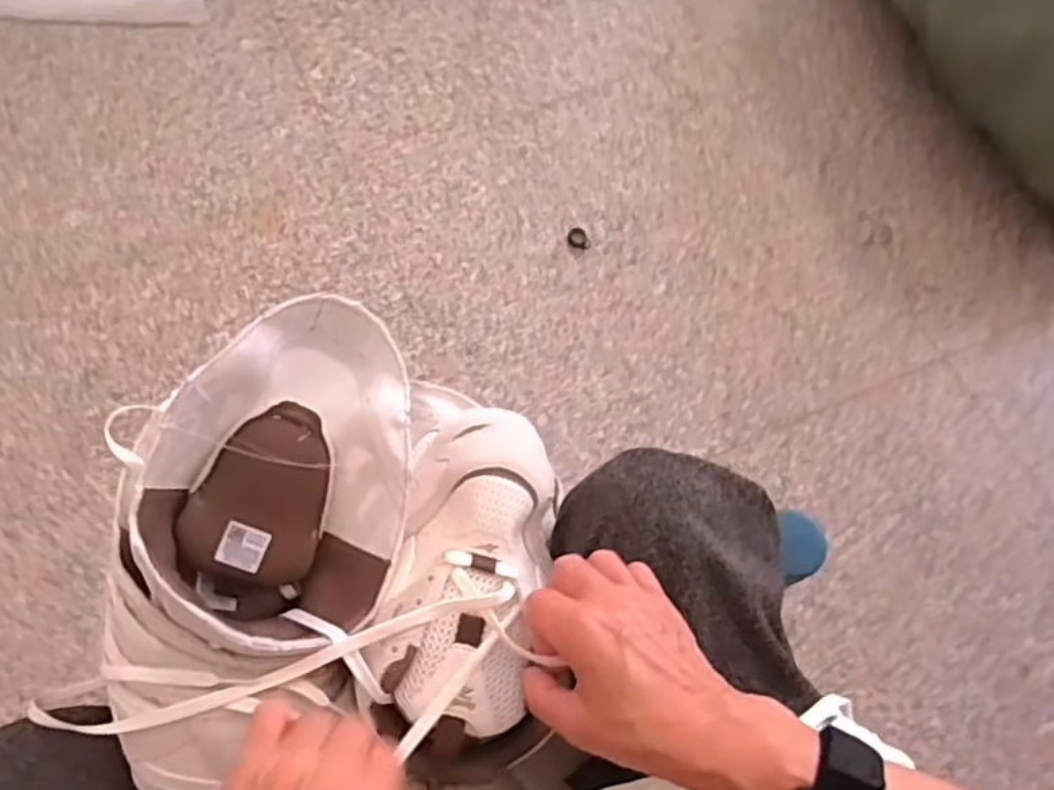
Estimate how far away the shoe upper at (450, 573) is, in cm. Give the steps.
Opposite edges: (471, 407), (413, 753)
Physical size ≈ 21.0 cm
Apparent size = √((471 - 413)² + (753 - 407)²) = 351 px
Focal length ≈ 750 px
Depth = focal length × physical size / apparent size = 750 × 21.0 / 351 = 44.9 cm
